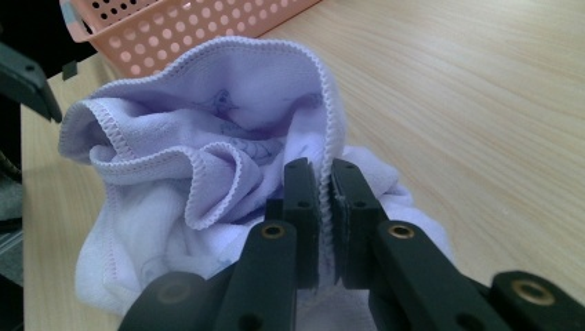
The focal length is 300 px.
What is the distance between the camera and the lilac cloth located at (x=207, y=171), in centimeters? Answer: 12.2 cm
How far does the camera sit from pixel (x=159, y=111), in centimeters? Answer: 14.9 cm
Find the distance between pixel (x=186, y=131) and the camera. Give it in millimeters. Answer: 139 mm
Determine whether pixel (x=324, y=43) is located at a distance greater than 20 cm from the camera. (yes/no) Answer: yes
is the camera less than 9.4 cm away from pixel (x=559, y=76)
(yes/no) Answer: no
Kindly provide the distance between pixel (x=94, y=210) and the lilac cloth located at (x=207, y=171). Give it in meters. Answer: 0.184 m
